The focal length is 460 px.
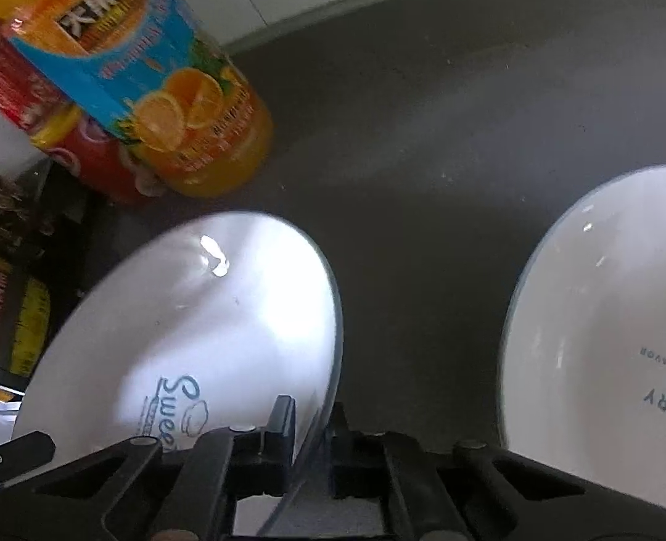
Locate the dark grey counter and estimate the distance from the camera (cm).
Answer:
[422, 139], 24.7 cm

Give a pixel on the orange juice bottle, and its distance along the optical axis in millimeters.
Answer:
(126, 52), 181 millimeters

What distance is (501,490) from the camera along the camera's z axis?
66mm

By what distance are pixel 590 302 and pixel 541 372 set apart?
0.039 m

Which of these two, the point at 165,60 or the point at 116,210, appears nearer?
the point at 165,60

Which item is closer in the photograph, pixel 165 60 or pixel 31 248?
pixel 165 60

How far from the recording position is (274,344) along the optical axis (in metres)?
0.181

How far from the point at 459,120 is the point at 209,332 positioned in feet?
0.577

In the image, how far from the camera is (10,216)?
269mm

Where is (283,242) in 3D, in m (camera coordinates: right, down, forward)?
(-0.020, -0.011, 0.181)

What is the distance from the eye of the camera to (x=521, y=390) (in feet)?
0.489

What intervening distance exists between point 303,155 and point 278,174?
19 millimetres

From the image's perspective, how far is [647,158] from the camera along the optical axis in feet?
0.630

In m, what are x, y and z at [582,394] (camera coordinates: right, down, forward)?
(0.098, 0.047, 0.155)

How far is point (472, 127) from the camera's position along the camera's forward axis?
23.8 cm

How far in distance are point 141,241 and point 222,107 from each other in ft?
0.395

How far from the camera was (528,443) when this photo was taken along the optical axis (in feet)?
0.464

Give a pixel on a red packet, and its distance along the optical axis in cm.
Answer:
(8, 77), 20.3 cm

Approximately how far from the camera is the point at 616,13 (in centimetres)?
23.2

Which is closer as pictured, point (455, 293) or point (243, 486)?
point (243, 486)
